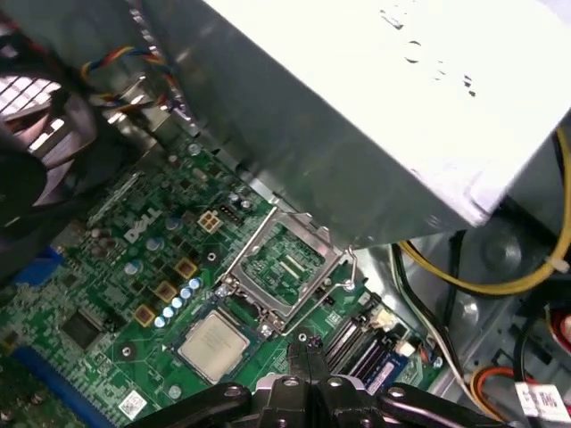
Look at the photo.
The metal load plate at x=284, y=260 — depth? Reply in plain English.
From where the picture was taken, the metal load plate at x=284, y=260 is about 22.4 cm away.

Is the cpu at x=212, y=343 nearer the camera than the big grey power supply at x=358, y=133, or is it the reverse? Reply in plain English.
The nearer to the camera, of the cpu at x=212, y=343 and the big grey power supply at x=358, y=133, is the big grey power supply.

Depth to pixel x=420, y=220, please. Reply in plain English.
The depth of pixel x=420, y=220 is 10.8 cm.

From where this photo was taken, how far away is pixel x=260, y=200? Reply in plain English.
Measured from the camera, pixel x=260, y=200 is 23.0 cm away.

